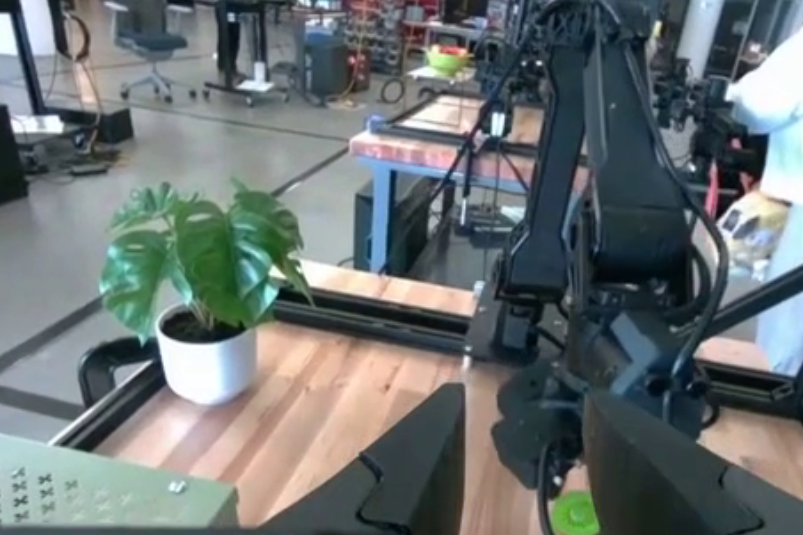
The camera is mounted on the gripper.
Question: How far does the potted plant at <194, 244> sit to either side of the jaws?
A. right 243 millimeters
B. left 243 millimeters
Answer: B.

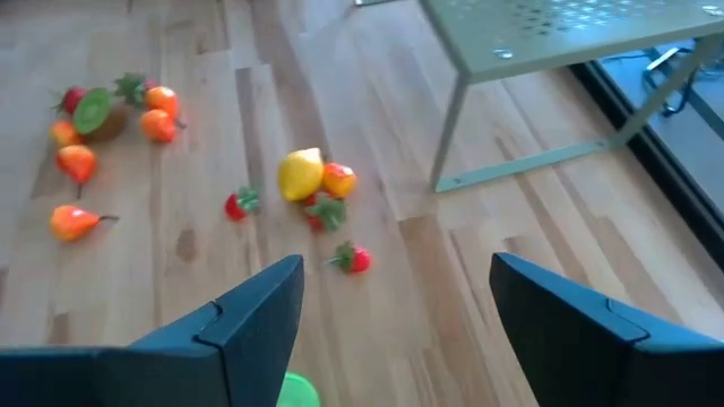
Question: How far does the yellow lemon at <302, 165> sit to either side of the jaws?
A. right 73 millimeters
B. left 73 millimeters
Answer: B.

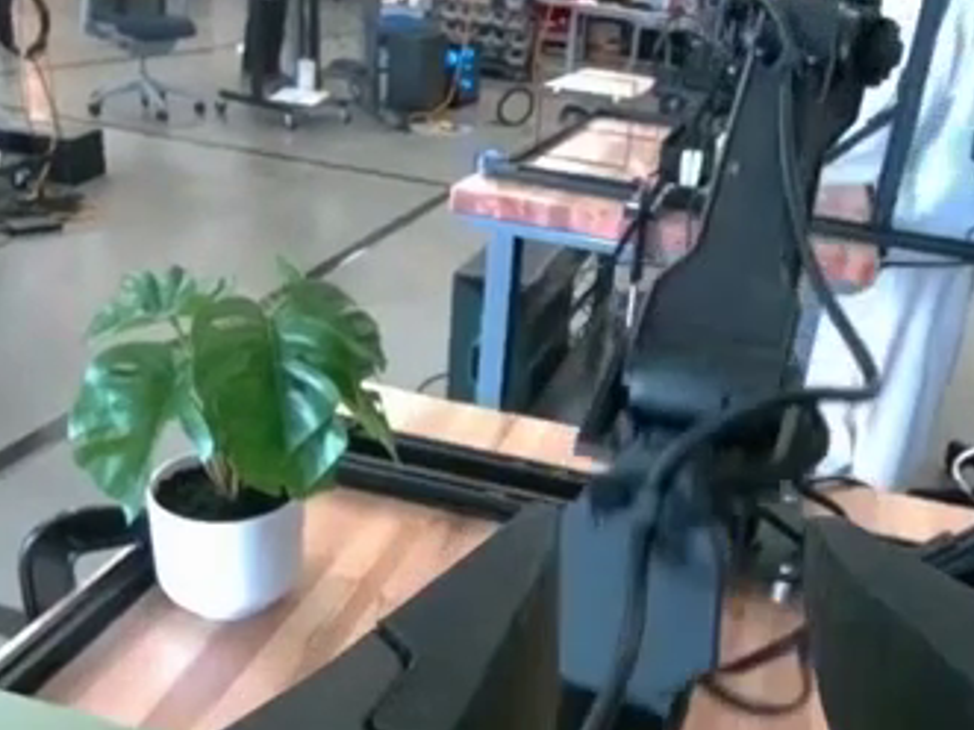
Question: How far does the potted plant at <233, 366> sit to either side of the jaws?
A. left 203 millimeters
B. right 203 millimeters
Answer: A.

